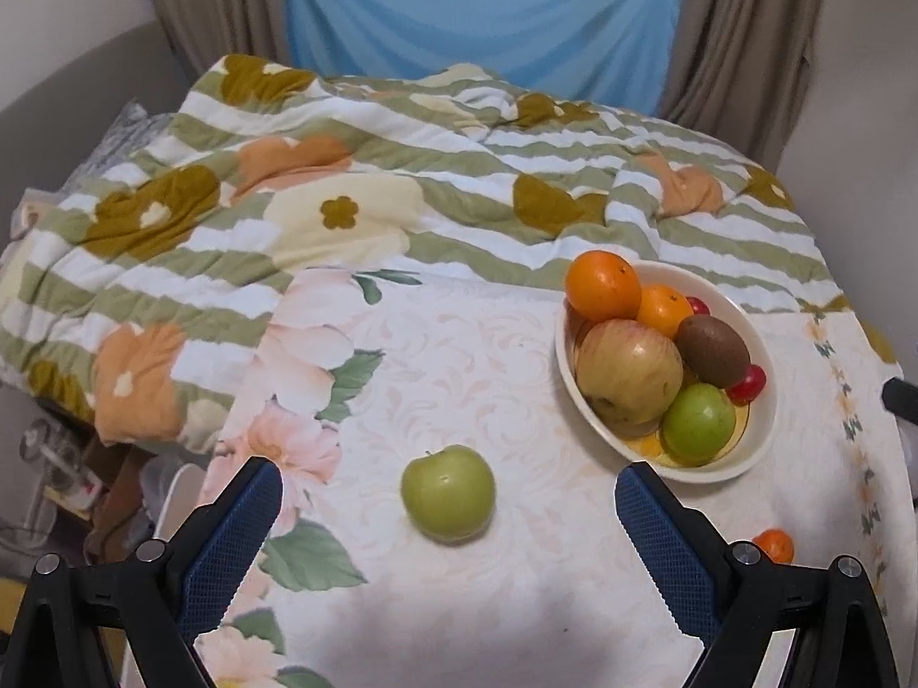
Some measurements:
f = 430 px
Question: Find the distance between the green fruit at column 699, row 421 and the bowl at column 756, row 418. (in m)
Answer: 0.087

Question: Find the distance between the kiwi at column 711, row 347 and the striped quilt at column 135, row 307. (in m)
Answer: 0.816

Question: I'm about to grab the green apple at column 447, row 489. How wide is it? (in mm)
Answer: 52

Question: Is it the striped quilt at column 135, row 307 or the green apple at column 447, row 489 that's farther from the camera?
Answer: striped quilt

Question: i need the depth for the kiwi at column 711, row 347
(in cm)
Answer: 24.6

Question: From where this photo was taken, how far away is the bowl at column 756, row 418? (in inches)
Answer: 10.7

